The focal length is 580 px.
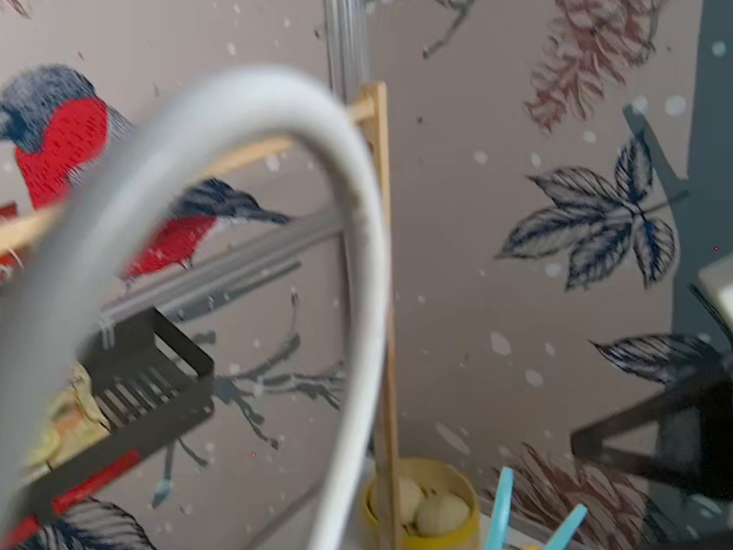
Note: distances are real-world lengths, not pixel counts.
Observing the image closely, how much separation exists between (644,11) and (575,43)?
0.217 ft

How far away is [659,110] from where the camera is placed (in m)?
0.67

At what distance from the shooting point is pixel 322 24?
84.0cm

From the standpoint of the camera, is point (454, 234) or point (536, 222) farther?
point (454, 234)

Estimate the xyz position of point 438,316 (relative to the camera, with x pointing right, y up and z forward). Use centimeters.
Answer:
(10.2, -6.2, 92.5)

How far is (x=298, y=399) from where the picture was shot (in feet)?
3.14

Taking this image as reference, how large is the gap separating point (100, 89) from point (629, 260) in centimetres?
62.1

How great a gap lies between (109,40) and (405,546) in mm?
679

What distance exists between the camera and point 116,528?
2.301 feet

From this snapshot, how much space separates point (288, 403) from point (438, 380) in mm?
246

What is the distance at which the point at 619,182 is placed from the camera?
2.349ft

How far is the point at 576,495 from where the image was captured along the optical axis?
881 mm

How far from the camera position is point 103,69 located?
59.8 centimetres

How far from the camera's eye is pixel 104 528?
68.7 centimetres

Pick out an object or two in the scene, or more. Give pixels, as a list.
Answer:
- white hanger (368, 314)

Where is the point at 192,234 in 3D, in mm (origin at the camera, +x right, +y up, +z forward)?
(-227, 49, 728)

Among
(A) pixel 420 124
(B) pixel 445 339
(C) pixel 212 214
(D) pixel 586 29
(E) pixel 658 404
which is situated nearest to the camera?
(E) pixel 658 404
